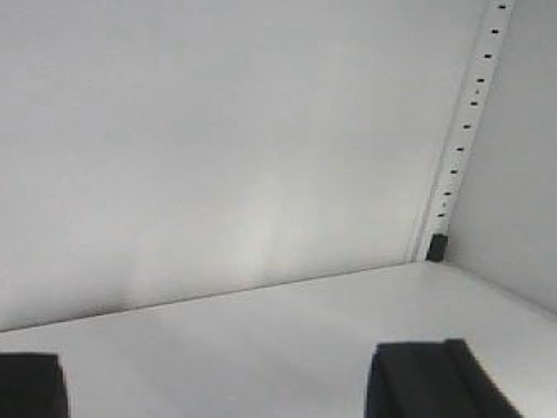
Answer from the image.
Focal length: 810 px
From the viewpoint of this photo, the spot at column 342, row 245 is 0.622 metres away.
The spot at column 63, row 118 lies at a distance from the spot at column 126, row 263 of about 0.104 metres.
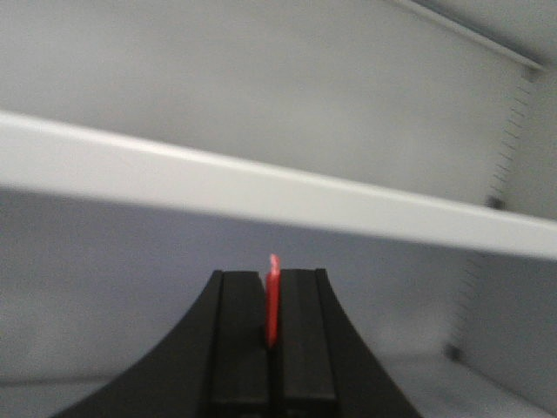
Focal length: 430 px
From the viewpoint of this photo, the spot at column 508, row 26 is 0.607 metres away.
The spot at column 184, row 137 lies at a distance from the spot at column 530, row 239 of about 0.357 metres.
